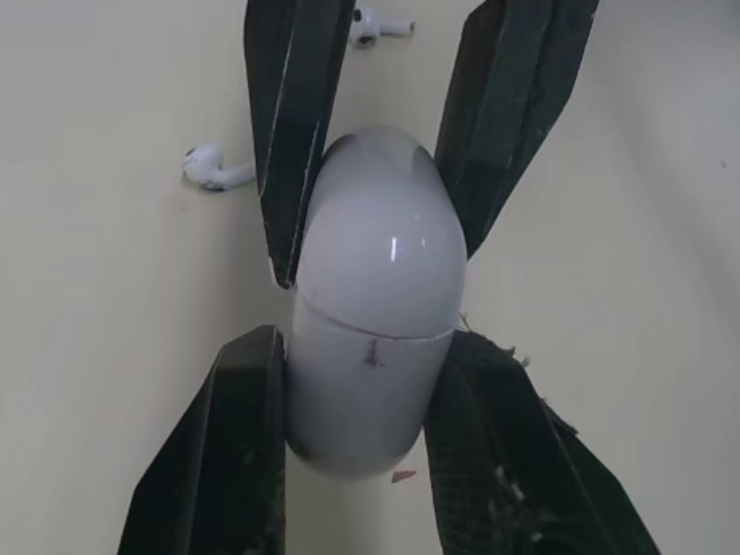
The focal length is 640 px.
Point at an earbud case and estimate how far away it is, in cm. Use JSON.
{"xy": [372, 306], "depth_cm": 7.3}
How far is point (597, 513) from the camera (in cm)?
6.1
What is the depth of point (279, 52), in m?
0.090
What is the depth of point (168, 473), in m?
0.067
